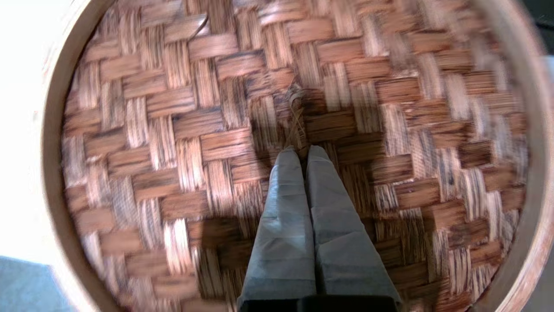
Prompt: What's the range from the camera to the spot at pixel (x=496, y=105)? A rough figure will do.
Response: approximately 7 in

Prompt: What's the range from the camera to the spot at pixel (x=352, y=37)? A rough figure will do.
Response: approximately 7 in

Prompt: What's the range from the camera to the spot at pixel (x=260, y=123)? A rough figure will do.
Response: approximately 7 in

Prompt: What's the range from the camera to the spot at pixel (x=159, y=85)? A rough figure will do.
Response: approximately 7 in

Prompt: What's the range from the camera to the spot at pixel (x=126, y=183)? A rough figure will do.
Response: approximately 7 in

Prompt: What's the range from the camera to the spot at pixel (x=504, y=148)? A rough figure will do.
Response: approximately 7 in

